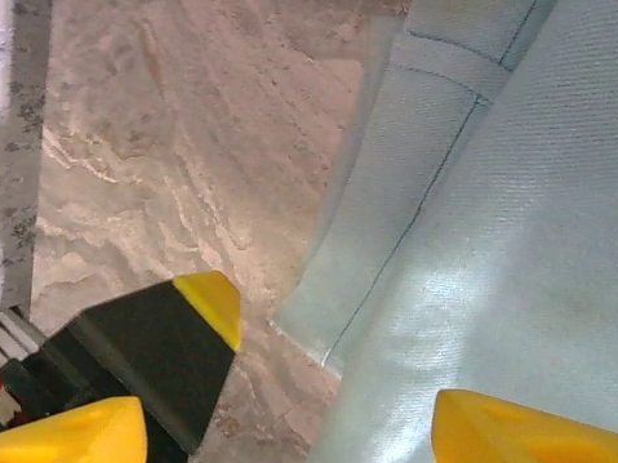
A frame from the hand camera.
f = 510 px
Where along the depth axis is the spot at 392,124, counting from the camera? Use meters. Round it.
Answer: Around 0.21 m
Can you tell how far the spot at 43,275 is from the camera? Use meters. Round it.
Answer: Around 0.42 m
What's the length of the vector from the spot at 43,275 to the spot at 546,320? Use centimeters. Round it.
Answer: Around 40 cm
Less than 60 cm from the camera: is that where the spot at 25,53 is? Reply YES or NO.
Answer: YES
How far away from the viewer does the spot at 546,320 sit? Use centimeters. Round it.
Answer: Around 16 cm
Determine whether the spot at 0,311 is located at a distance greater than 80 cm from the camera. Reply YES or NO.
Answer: NO
